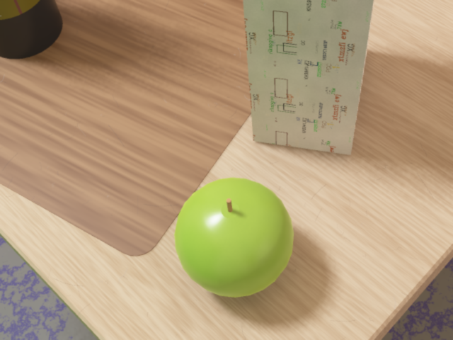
<question>the spot at (26, 3) or the spot at (207, 265) nearer to camera</question>
<answer>The spot at (207, 265) is in front.</answer>
<question>Length of the straight line joining the spot at (304, 105) and the spot at (26, 3)? Report lengths in mm. A rough figure will do.</question>
<answer>Roughly 208 millimetres in a straight line.</answer>
<question>the spot at (294, 34) further than 180 millimetres from cam</question>
<answer>Yes</answer>
<question>Determine whether the spot at (353, 105) is positioned at a distance of less than 250 millimetres from the camera.</question>
<answer>No</answer>
<question>How much distance lies between the spot at (207, 265) and the spot at (294, 34), point to point? Report lengths in mm. A rough figure will do.</question>
<answer>Around 127 millimetres.</answer>
<question>What depth does the camera see the spot at (304, 105) at? Report lengths in mm. A rough figure will do.</question>
<answer>The spot at (304, 105) sits about 393 millimetres away.</answer>
